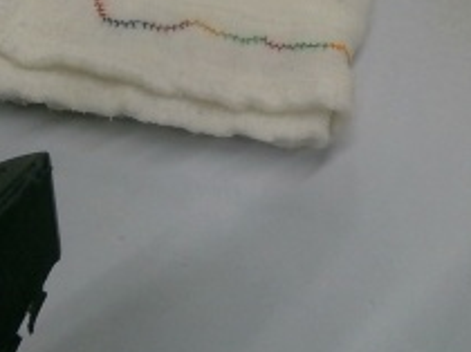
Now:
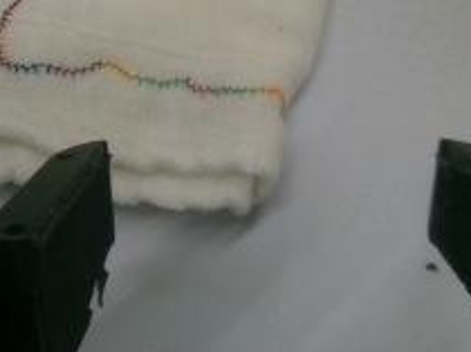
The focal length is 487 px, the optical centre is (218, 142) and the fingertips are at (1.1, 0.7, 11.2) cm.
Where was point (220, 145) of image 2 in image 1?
[301, 88]
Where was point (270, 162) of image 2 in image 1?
[346, 100]
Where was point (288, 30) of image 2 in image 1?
[345, 2]
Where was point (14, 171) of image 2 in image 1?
[125, 105]
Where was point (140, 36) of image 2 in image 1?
[220, 2]
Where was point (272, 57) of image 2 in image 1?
[335, 22]
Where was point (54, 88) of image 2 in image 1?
[152, 40]
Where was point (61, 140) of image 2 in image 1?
[163, 81]
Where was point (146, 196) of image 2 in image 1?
[241, 128]
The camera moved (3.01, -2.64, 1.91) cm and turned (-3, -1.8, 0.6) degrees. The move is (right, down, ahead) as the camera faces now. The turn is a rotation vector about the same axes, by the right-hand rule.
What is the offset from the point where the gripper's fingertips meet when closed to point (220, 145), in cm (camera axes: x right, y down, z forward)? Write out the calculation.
In image 1: (301, 88)
Lens distortion: small
With the camera's turn undone = (301, 88) rotated by (3, 1.8, -0.6) degrees = (317, 61)
Disparity in x = 317 - 220 = 97 px
Pixels from centre = 317 - 218 = 99 px
Depth = (focal length * move right - pixels from centre * move ahead) / disparity = (487 * 3.01 - 99 * 1.91) / 97 = (1465.87 - 189.09) / 97 = 1276.78 / 97 = 13.2 cm
Right of the camera = (x - centre x) * depth / focal length = (220 - 218) * 13.2 / 487 = 0.1 cm
Down from the camera = (y - centre y) * depth / focal length = (145 - 142) * 13.2 / 487 = 0.1 cm
Offset = (right, down, depth) - fingertips = (0.1, 0.1, 13.2) - (1.1, 0.7, 11.2) = (-1.0, -0.6, 2.0) cm
Is that point where the fingertips would close? no
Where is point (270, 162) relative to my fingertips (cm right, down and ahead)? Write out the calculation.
In image 1: (346, 100)
Lens distortion: small
With the camera's turn undone = (346, 100) rotated by (3, 1.8, -0.6) degrees = (363, 72)
Disparity in x = 363 - 270 = 93 px
Pixels from centre = 363 - 218 = 145 px
Depth = (focal length * move right - pixels from centre * move ahead) / disparity = (487 * 3.01 - 145 * 1.91) / 93 = (1465.87 - 276.95) / 93 = 1188.92 / 93 = 12.8 cm
Right of the camera = (x - centre x) * depth / focal length = (270 - 218) * 12.8 / 487 = 1.4 cm
Down from the camera = (y - centre y) * depth / focal length = (162 - 142) * 12.8 / 487 = 0.5 cm
Offset = (right, down, depth) - fingertips = (1.4, 0.5, 12.8) - (1.1, 0.7, 11.2) = (0.3, -0.2, 1.6) cm
Is that point where the fingertips would close? no
